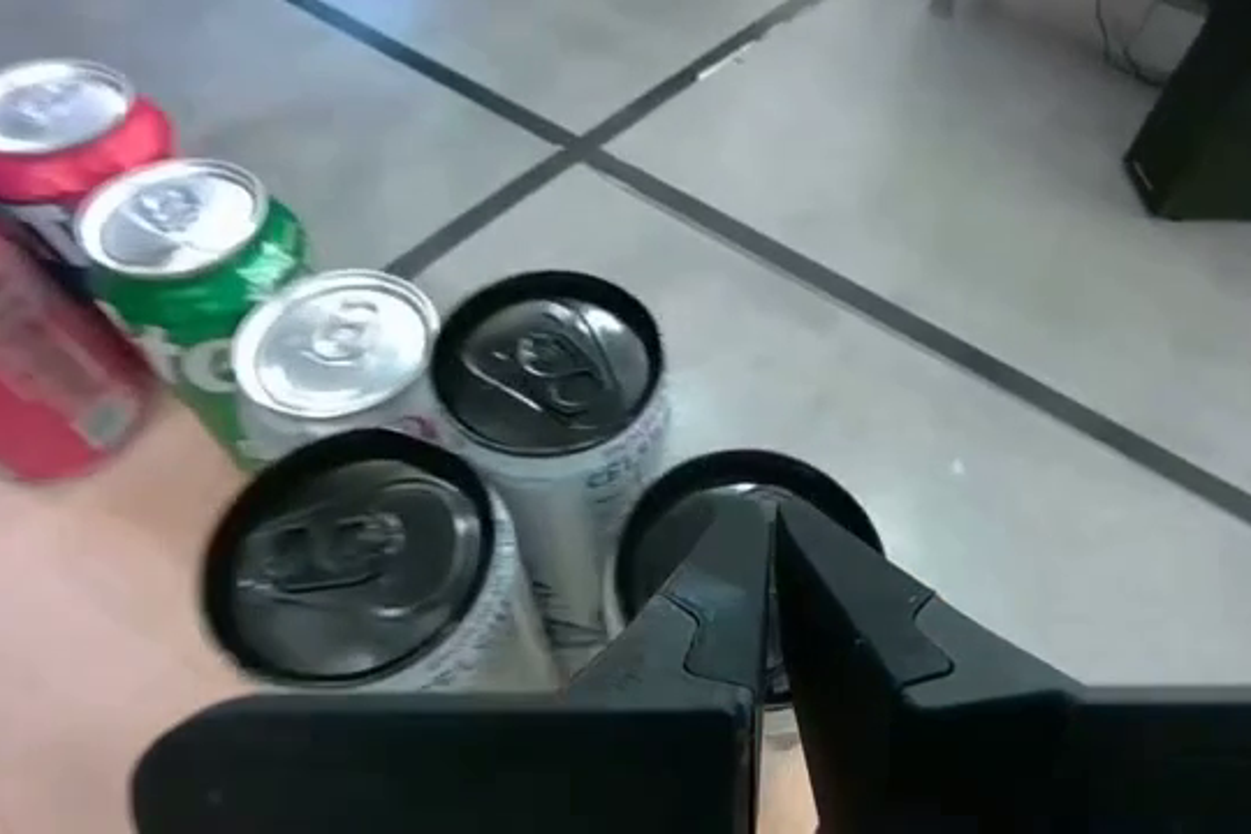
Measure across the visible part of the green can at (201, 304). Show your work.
Real size ≈ 6.3 cm
Endpoints: (146, 354), (297, 220)
Apparent size = √((297 − 146)² + (354 − 220)²) = 202 px
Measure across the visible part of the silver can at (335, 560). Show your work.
Real size ≈ 5.6 cm
Endpoints: (207, 560), (520, 560)
Apparent size = 520 − 207 = 313 px
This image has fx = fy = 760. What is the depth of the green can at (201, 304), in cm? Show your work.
Depth = focal length × real size / apparent size = 760 × 6.3 / 202 = 23.7 cm
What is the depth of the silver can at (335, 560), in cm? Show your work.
Depth = focal length × real size / apparent size = 760 × 5.6 / 313 = 13.6 cm
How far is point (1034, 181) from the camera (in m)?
2.046
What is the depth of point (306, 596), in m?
0.136
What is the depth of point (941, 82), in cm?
231.4
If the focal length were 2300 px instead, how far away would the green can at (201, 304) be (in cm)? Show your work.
Depth = focal length × real size / apparent size = 2300 × 6.3 / 202 = 71.7 cm
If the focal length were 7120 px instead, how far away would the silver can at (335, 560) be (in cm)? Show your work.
Depth = focal length × real size / apparent size = 7120 × 5.6 / 313 = 127.4 cm
